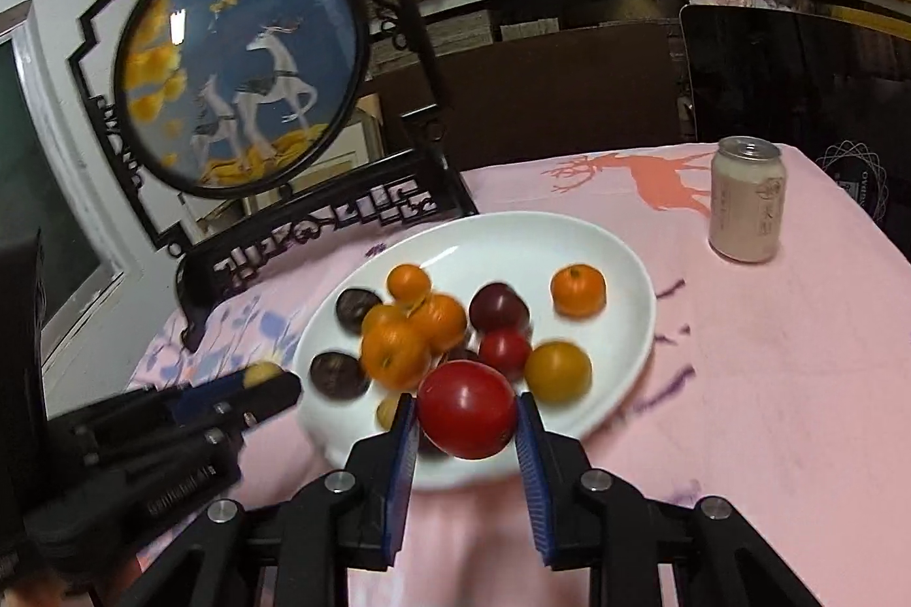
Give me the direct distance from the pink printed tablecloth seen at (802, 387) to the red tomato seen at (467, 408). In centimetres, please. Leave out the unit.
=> 21
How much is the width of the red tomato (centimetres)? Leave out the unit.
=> 3
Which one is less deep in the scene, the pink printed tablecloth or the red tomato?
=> red tomato
